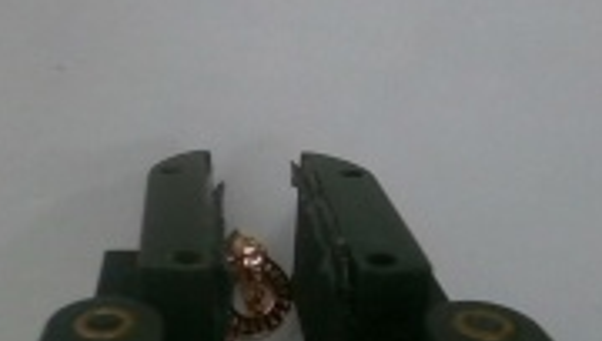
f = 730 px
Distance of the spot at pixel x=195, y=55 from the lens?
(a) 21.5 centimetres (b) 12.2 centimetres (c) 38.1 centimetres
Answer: b
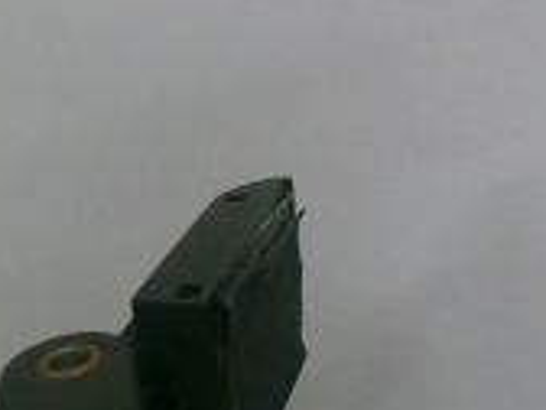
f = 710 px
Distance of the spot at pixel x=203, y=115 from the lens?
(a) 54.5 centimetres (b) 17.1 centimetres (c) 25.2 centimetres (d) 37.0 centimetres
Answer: b
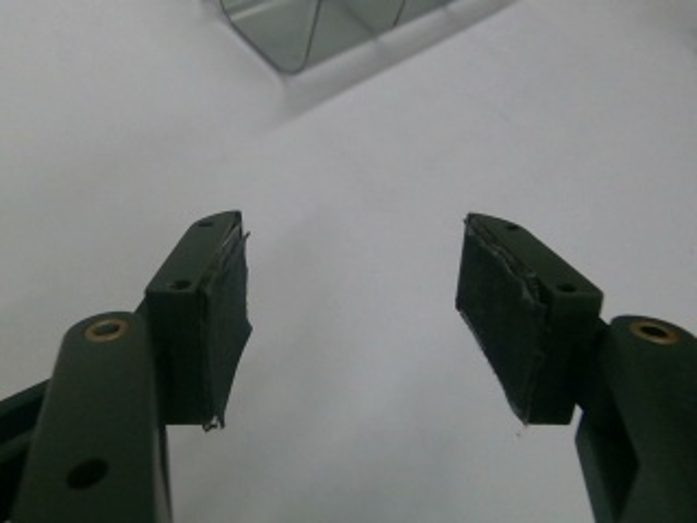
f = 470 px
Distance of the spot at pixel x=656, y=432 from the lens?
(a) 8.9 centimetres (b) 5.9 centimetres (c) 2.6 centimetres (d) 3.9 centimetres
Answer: b
